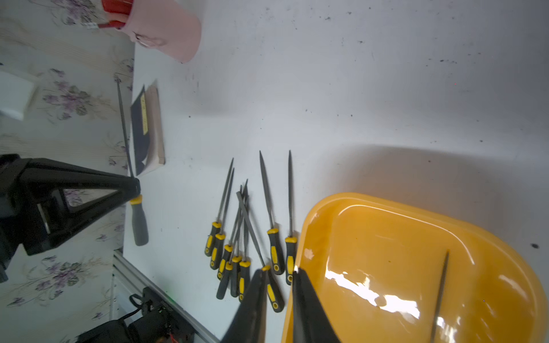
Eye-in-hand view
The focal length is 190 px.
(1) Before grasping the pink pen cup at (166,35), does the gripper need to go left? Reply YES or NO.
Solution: YES
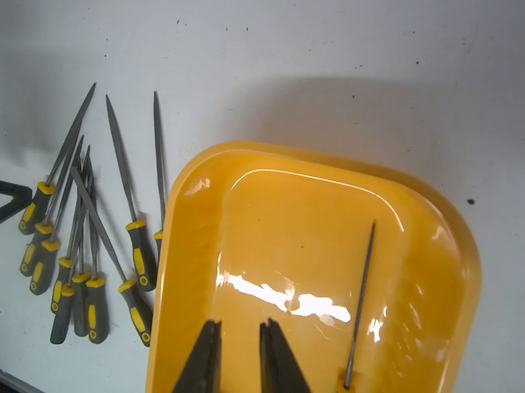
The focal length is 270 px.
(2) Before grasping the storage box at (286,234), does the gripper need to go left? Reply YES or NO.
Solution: NO
